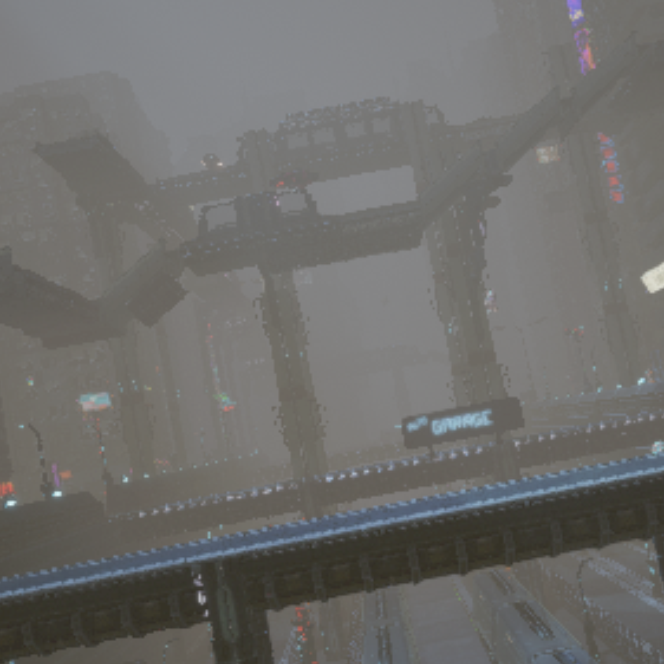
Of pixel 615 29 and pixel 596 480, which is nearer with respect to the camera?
pixel 596 480

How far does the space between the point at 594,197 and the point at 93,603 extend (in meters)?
64.3

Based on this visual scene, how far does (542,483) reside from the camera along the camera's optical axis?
22.0 meters

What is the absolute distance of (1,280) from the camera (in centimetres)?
4447

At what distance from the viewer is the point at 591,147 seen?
73.4m

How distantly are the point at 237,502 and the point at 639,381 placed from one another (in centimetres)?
3637

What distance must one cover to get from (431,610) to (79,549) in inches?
1214

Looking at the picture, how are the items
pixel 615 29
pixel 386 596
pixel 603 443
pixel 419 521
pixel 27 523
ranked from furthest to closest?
pixel 615 29 → pixel 603 443 → pixel 386 596 → pixel 27 523 → pixel 419 521

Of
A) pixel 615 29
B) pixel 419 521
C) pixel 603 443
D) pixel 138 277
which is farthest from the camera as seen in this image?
pixel 615 29

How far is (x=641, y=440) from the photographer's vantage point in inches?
1965

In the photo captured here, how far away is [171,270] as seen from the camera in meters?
59.3

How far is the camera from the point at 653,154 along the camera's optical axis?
75.7m

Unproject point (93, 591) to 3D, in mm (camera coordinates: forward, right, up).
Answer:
(20406, -6385, -7084)

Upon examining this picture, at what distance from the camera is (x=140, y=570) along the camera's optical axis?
19653mm

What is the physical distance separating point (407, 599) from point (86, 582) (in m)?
52.5

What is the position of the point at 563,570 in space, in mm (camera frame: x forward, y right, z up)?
(61583, 19602, -20239)

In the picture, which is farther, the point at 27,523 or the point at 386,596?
the point at 386,596

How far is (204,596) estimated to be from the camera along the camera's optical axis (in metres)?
21.1

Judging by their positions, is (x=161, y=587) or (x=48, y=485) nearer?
(x=161, y=587)

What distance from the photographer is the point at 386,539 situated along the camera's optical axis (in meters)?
20.2

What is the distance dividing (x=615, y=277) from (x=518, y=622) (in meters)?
44.3

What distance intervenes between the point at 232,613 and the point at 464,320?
1708 inches

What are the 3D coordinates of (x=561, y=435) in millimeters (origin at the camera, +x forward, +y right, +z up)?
(49593, 15473, -7110)
